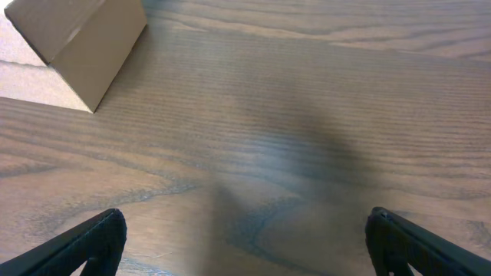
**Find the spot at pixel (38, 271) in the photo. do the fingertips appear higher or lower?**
higher

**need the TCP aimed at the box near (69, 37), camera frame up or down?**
up

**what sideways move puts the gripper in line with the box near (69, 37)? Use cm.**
left: 12.7

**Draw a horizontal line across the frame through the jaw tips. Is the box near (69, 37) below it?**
no

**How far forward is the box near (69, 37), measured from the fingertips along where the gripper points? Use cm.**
12.0

